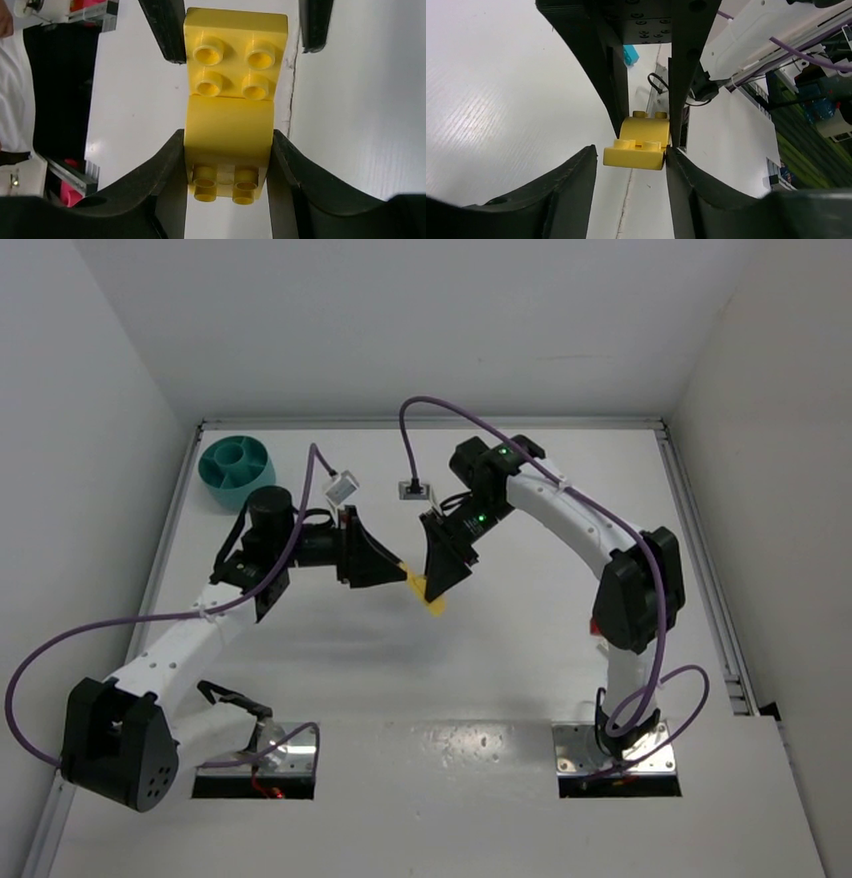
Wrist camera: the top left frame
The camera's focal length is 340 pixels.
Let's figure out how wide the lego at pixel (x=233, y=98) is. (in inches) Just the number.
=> 1.2
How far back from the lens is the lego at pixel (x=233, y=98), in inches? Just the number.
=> 4.8
